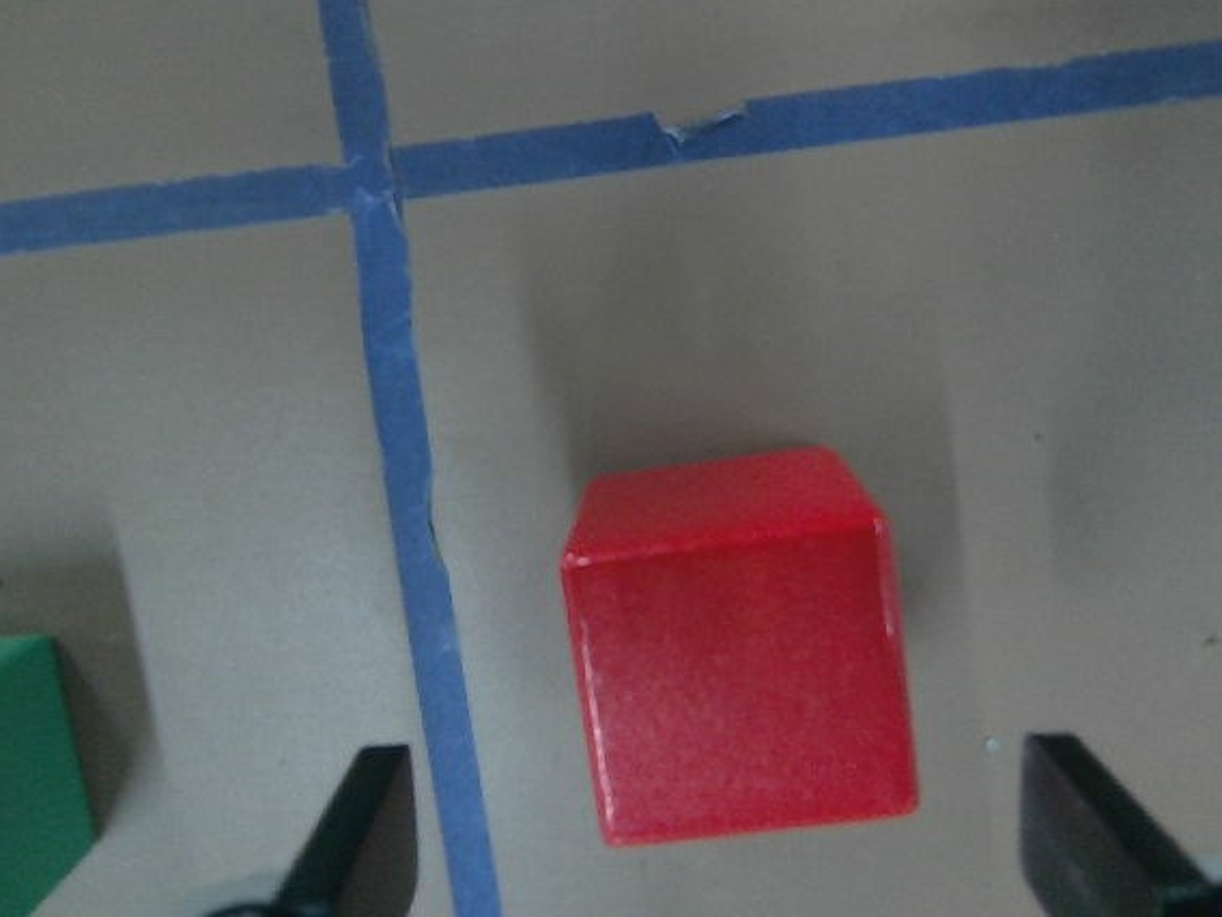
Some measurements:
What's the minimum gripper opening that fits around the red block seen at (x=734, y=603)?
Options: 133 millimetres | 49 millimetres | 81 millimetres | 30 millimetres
49 millimetres
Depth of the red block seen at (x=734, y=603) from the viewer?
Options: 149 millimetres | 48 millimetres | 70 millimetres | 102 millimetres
149 millimetres
